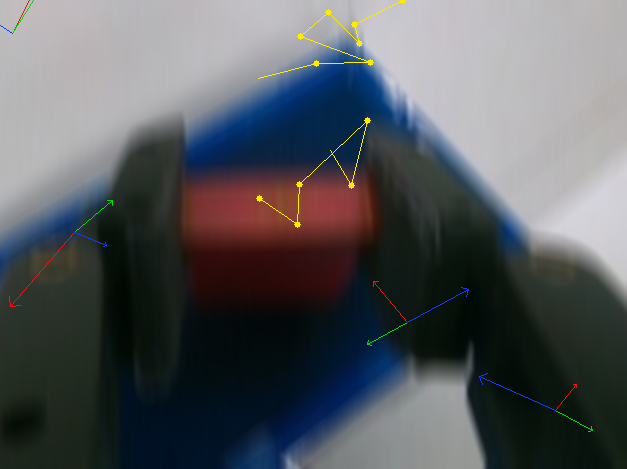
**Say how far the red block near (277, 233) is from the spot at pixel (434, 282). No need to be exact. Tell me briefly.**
It's about 0.03 meters.

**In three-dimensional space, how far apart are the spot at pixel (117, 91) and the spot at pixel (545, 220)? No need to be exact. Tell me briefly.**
Around 0.14 meters.

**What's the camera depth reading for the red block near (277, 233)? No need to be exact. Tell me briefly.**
Somewhere near 0.10 meters.

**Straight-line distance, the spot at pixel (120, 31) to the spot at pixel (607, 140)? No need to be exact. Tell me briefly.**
My estimate is 0.16 meters.

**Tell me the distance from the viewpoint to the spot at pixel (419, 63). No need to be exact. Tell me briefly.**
Roughly 0.19 meters from the viewpoint.

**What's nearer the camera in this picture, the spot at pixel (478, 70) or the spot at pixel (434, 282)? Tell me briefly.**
The spot at pixel (434, 282) is in front.

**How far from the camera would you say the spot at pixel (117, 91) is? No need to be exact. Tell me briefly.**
The spot at pixel (117, 91) sits about 0.17 meters away.

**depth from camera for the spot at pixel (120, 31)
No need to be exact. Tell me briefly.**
Somewhere near 0.18 meters.

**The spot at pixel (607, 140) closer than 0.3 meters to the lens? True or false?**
true

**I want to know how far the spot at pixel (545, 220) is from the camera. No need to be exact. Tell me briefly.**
Roughly 0.18 meters.

